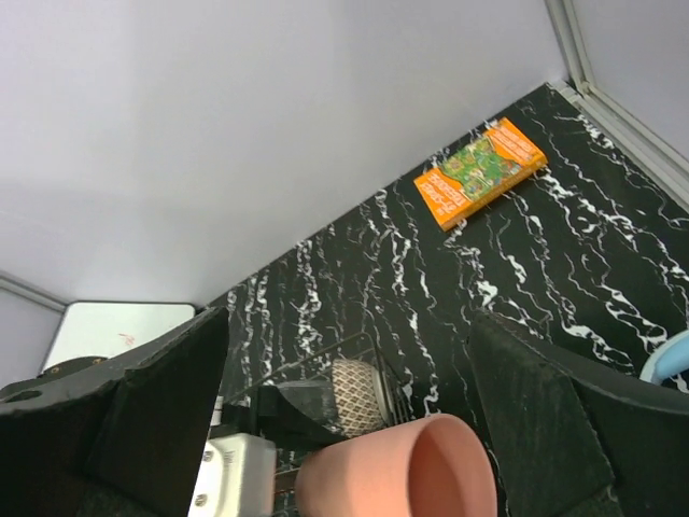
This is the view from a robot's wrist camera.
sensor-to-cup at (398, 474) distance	236 mm
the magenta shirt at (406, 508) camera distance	not visible
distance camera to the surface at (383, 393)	533 mm
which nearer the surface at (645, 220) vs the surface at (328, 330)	the surface at (645, 220)
